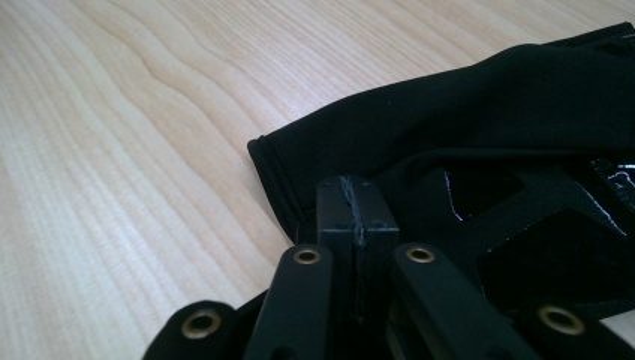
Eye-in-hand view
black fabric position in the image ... [450, 128]
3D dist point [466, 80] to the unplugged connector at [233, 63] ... No unplugged connector in this image.
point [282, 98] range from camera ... 5.7in.
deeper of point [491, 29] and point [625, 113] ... Point [491, 29].
